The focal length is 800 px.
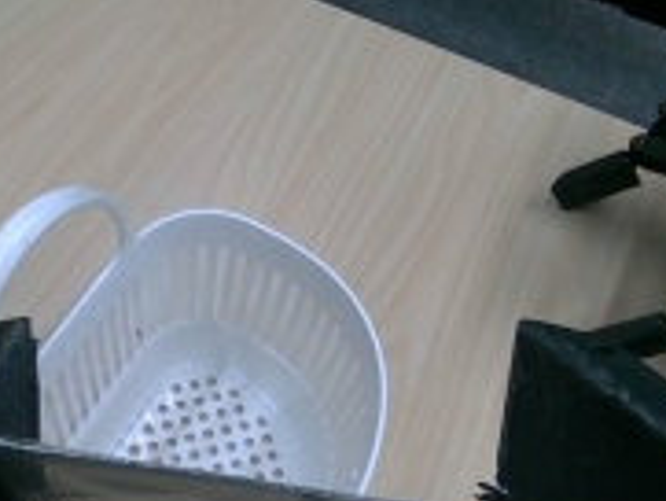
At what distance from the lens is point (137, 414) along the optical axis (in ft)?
1.14

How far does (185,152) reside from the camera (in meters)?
0.45

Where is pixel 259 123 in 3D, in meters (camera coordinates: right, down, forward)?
(-0.045, -0.074, 0.475)

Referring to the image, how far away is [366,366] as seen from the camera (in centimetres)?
28.5

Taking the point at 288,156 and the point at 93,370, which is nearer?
the point at 93,370

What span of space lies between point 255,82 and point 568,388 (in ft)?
1.39

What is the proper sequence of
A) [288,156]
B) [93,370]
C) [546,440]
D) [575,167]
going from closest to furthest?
1. [546,440]
2. [93,370]
3. [288,156]
4. [575,167]

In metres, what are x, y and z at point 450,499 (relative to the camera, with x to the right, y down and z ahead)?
(0.051, 0.111, 0.359)

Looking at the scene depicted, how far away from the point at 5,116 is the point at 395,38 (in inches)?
9.87

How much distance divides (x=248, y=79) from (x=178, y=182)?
93mm

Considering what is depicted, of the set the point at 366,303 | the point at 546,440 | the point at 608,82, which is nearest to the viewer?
the point at 546,440

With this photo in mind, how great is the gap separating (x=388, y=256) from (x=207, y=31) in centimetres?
19.5

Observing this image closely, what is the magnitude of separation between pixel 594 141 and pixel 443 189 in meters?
0.11

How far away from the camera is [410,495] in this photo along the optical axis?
0.36 meters

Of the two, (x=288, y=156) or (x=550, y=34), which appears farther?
(x=550, y=34)

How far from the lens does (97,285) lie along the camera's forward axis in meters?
0.27

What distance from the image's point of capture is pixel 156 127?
460 mm

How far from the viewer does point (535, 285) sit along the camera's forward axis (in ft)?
1.44

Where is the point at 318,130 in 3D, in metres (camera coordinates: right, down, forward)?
(-0.011, -0.069, 0.479)

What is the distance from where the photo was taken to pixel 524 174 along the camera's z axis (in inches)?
19.17

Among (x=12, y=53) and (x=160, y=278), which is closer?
(x=160, y=278)

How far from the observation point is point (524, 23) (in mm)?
1545

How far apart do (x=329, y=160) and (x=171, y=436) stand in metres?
0.19
